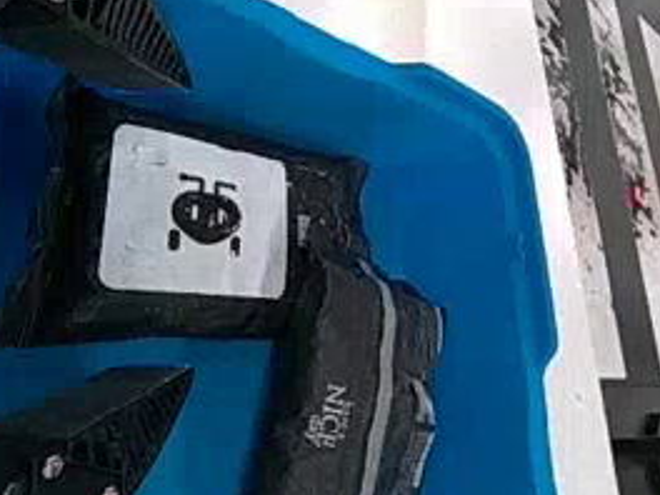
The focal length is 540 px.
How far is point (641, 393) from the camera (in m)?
2.04
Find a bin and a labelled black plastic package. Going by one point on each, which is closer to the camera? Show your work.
Bin: at (296, 88), depth ≈ 21.7 cm
Labelled black plastic package: at (186, 203), depth ≈ 18.1 cm
Depths: 18.1 < 21.7
Closer to the camera: labelled black plastic package
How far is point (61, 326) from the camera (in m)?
0.16
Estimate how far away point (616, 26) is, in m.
3.05
